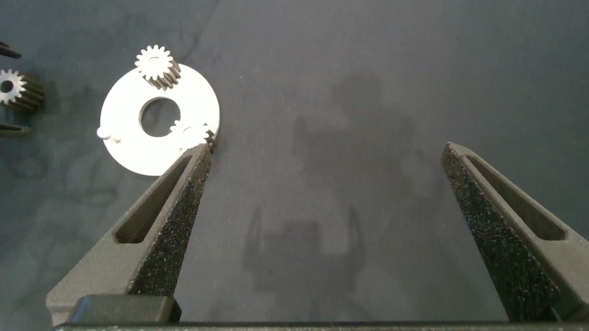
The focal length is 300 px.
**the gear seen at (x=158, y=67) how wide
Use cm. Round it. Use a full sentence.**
The width of the gear seen at (x=158, y=67) is 4 cm.

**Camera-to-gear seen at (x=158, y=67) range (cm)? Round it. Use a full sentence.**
Seen from the camera, the gear seen at (x=158, y=67) lies at a depth of 33 cm.

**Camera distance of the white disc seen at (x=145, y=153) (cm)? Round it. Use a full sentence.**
Along the camera's viewing axis, the white disc seen at (x=145, y=153) is 34 cm out.

